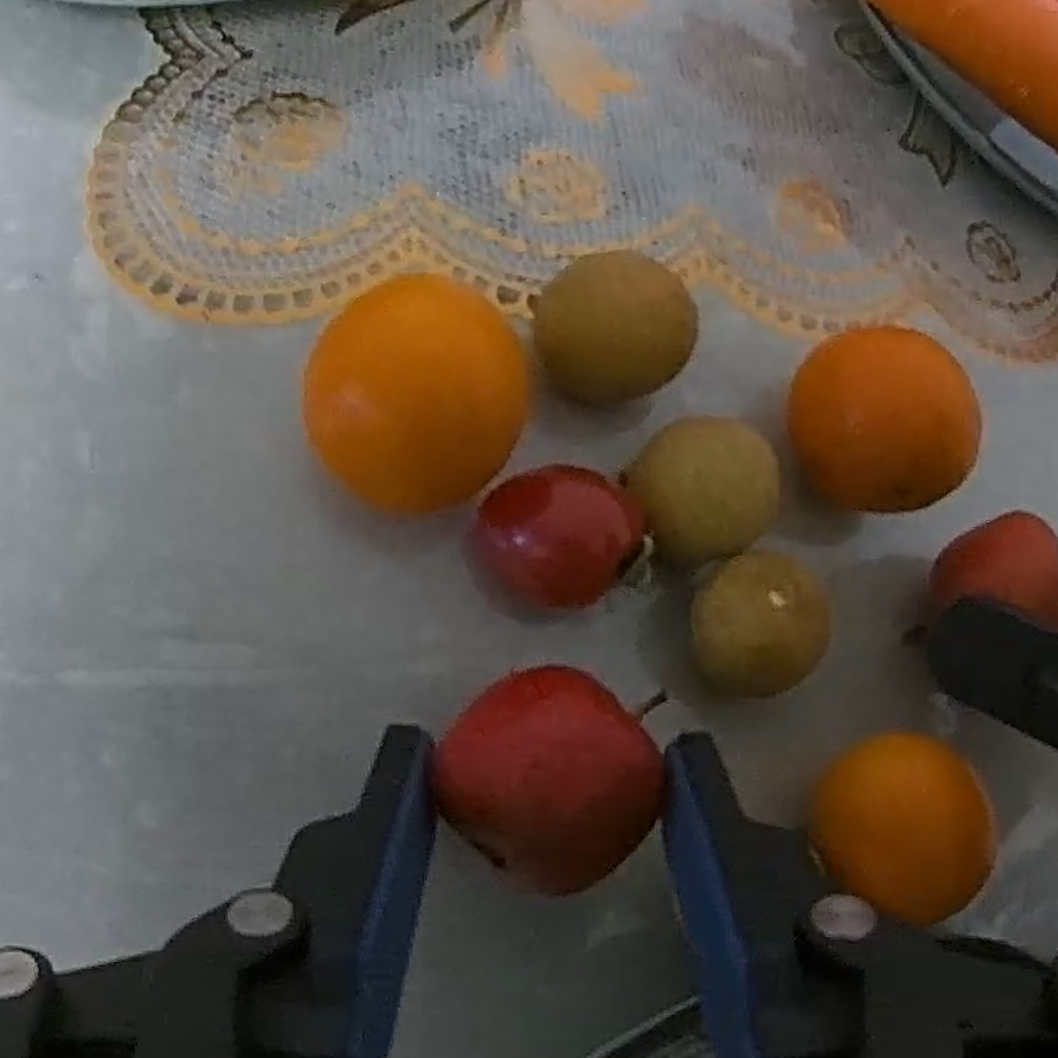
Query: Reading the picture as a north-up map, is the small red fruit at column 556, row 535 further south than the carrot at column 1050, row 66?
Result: yes
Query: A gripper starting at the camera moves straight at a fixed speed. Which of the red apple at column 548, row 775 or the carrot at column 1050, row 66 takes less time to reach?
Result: the red apple
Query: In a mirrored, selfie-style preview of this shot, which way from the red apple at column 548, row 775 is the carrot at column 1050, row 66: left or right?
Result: left
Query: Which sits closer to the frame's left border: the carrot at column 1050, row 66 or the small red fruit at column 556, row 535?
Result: the small red fruit
